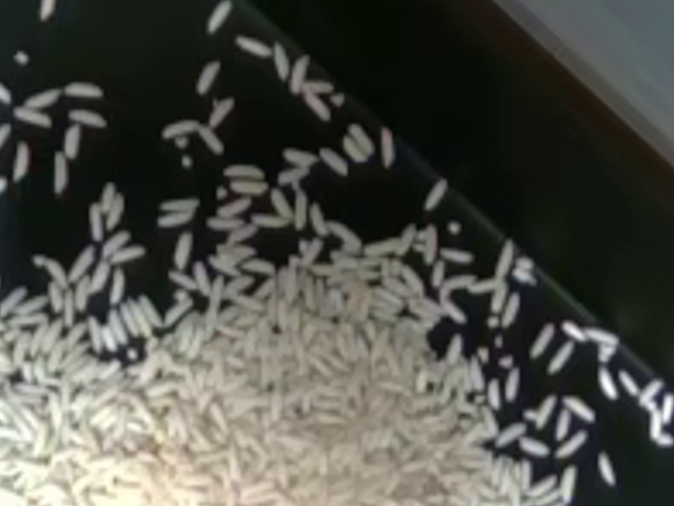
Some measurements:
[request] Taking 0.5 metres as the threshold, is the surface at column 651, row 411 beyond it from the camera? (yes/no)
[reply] No
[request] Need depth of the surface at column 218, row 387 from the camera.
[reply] Its depth is about 0.201 metres.
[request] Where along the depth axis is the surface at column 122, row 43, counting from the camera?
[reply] Roughly 0.197 metres from the viewpoint.
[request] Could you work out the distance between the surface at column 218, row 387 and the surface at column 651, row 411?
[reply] Straight line: 0.083 metres.
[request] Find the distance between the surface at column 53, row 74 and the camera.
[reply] Around 0.194 metres.
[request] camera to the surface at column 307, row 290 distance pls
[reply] 0.205 metres or so.
